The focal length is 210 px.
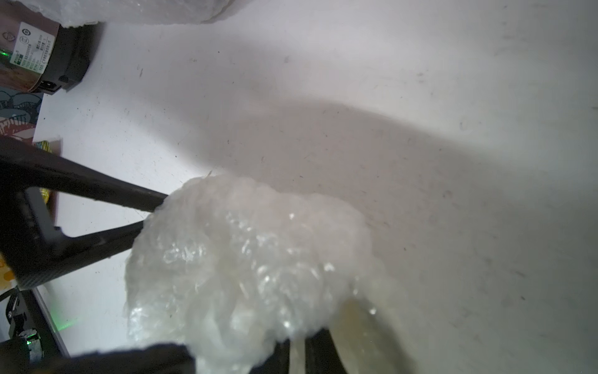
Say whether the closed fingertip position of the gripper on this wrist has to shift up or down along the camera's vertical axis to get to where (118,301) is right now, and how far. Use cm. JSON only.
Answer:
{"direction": "down", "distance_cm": 6.5}

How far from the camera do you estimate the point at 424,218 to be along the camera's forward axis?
0.108 metres

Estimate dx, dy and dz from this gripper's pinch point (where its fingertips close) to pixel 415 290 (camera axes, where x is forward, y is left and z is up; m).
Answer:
(0.014, -0.061, 0.000)

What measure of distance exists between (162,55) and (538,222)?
306 millimetres

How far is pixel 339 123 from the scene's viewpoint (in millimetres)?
130

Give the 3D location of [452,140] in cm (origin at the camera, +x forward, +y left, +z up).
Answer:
(10.5, -7.8, 2.1)

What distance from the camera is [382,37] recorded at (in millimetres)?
122

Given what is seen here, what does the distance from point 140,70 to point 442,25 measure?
11.15 inches

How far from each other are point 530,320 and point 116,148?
0.359 m

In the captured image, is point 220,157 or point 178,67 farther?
point 178,67

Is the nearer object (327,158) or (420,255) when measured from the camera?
(420,255)

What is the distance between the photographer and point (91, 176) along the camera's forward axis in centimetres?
9.1

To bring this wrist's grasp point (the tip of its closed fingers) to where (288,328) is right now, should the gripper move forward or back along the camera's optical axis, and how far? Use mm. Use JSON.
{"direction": "back", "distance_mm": 24}

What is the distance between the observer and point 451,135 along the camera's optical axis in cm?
10.5

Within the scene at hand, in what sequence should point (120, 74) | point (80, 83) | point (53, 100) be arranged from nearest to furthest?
point (120, 74), point (80, 83), point (53, 100)

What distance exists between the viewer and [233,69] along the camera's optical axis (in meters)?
0.171

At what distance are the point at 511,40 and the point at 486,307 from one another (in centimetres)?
11.7

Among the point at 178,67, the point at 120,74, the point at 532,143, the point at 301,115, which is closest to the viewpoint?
the point at 532,143

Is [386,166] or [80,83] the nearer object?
[386,166]

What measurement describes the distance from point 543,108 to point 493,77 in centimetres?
2.3

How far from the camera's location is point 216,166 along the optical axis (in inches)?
6.79

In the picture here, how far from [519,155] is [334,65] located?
0.104 metres

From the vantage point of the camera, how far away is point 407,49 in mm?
116

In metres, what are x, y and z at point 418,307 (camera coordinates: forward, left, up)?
(0.108, -0.063, -0.059)

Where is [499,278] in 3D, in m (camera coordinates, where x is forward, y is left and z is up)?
(0.095, -0.092, -0.039)

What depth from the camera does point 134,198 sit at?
9.8 centimetres

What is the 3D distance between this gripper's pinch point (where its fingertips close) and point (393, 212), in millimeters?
67
